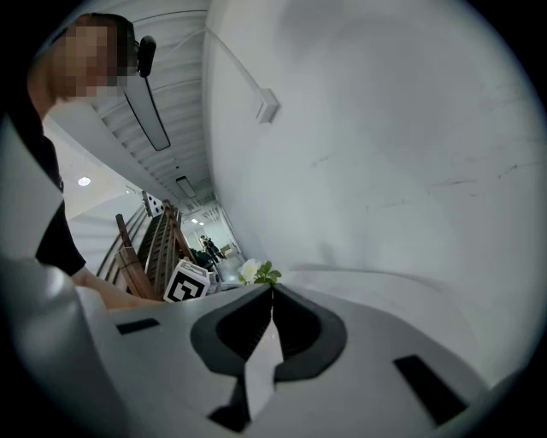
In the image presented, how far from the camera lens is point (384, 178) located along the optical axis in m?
0.19

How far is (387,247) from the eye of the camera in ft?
0.77

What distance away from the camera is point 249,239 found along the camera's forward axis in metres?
1.68

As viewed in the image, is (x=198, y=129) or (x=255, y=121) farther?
(x=198, y=129)

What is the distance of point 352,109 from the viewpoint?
179 mm

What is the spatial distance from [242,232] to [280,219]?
1.46 meters

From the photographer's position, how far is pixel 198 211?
4.36m

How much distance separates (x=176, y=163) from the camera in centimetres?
192.8

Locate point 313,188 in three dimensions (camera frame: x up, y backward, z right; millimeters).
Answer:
(89, -375, 116)

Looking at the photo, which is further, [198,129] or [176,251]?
[176,251]

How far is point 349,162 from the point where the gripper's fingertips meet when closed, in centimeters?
27.8

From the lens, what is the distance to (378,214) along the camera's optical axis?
233 millimetres

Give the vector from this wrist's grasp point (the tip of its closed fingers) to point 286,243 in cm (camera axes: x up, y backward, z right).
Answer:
(-9.1, -61.2, 7.5)

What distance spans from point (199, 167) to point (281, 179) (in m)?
2.72

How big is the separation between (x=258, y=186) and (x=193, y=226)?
4.91 meters

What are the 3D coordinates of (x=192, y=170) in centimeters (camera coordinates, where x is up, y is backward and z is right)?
(101.7, -241.2, -175.9)

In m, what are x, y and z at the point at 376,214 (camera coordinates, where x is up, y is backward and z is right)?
(0.008, -0.237, 0.220)

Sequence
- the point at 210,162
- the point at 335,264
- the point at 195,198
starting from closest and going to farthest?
the point at 335,264 → the point at 210,162 → the point at 195,198

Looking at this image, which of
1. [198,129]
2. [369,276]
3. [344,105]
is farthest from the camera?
[198,129]

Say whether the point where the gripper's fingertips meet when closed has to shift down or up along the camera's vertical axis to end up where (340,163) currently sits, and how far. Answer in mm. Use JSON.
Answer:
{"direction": "up", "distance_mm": 177}

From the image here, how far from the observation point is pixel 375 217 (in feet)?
0.79

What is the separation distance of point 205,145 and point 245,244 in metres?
1.82

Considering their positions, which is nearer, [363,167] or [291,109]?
[363,167]

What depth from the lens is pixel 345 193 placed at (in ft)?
0.94

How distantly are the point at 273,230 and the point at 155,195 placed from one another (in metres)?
2.75

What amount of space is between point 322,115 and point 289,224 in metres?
0.45

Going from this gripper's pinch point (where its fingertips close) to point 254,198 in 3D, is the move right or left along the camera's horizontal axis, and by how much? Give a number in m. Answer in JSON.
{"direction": "left", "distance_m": 0.132}
